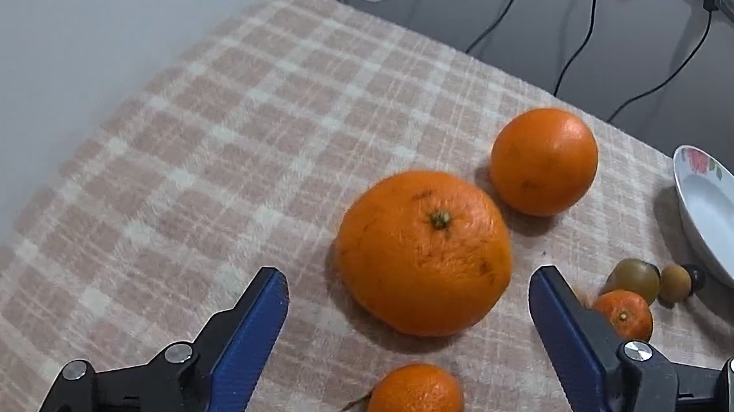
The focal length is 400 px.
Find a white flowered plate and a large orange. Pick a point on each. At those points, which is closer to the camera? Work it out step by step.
White flowered plate: at (720, 215), depth ≈ 31.0 cm
Large orange: at (423, 244), depth ≈ 13.8 cm
Compare the depths: 13.8 < 31.0
Answer: large orange
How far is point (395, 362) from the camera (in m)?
0.151
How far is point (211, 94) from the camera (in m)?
0.220
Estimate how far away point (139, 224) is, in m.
0.150
